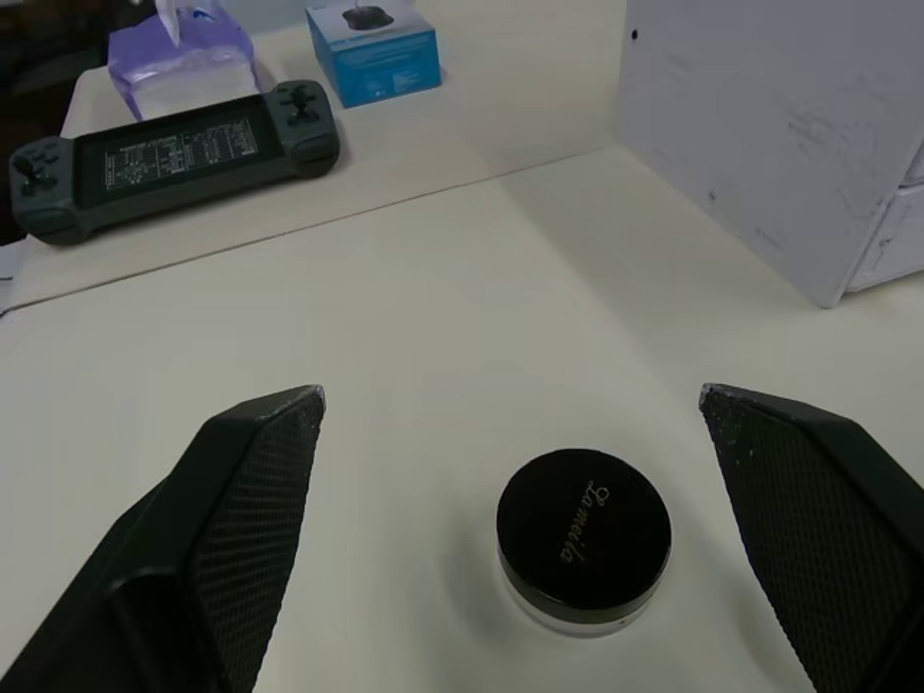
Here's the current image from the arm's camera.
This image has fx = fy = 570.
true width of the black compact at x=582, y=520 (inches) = 2
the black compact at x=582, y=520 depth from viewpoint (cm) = 17
